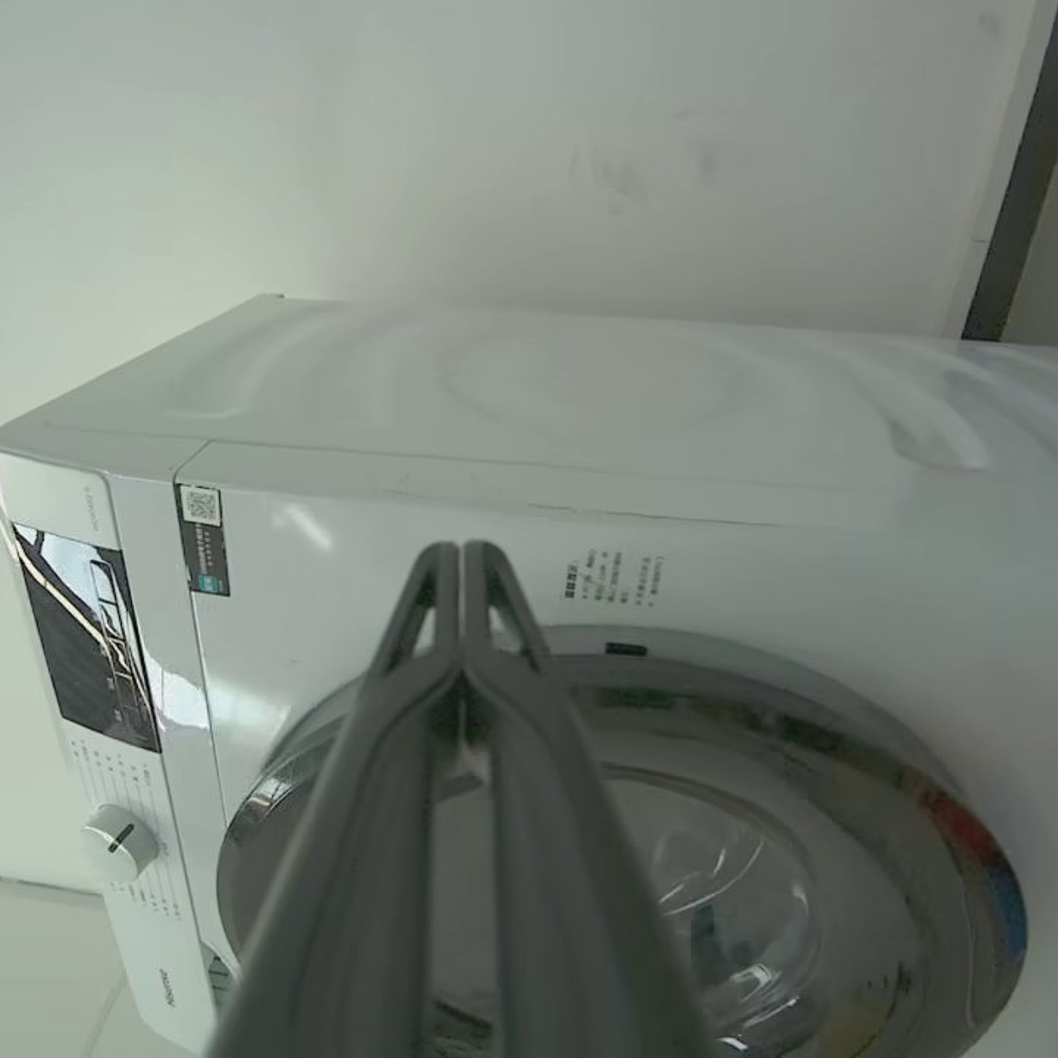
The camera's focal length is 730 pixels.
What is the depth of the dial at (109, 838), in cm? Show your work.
Physical size ≈ 5.0 cm
Opposite edges: (91, 818), (140, 870)
Size in pixels = √((140 - 91)² + (870 - 818)²) = 71 px
Distance = focal length × physical size / size in pixels = 730 × 5.0 / 71 = 51.4 cm
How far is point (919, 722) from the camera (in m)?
0.378
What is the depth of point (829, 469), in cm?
40.0
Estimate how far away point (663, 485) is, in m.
0.373
